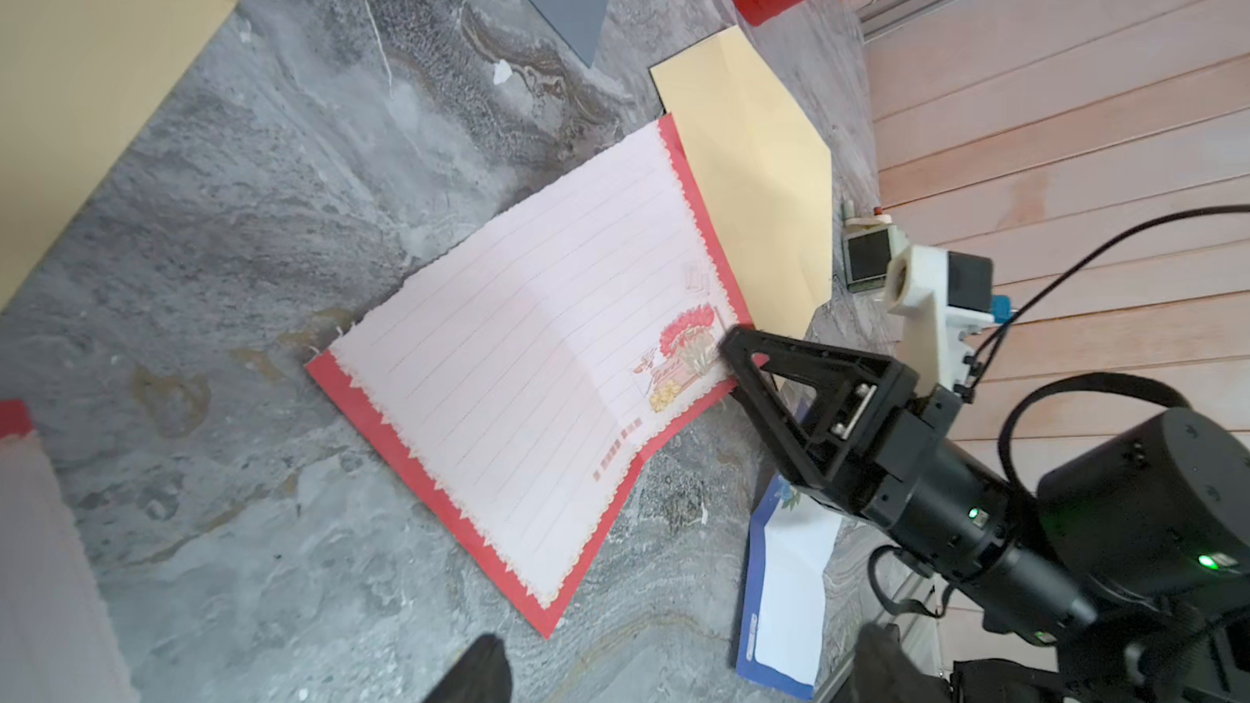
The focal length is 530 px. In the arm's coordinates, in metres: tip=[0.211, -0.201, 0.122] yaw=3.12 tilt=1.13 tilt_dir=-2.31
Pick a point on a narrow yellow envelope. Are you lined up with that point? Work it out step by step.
Narrow yellow envelope: at (756, 150)
Going straight down, the gripper lands at: (388, 597)
Offset right in the picture ≈ 0.227 m
Offset up in the picture ≈ 0.268 m
Picture right, in the arm's axes = (cos(yaw), sin(yaw)) = (cos(3.12), sin(3.12)) = (-1.000, 0.022)
Picture up, in the arm's axes = (-sin(yaw), cos(yaw)) = (-0.022, -1.000)
Move = offset right * picture right + offset up * picture up = 0.227 * (-1.000, 0.022) + 0.268 * (-0.022, -1.000) = (-0.233, -0.263) m
Goal = tip + move = (0.211, -0.201) + (-0.233, -0.263) = (-0.022, -0.464) m
Distance to move = sqrt((-0.233)^2 + (-0.263)^2) = 0.351 m
Lined up (within 0.02 m)? 0.351 >= 0.02, so no
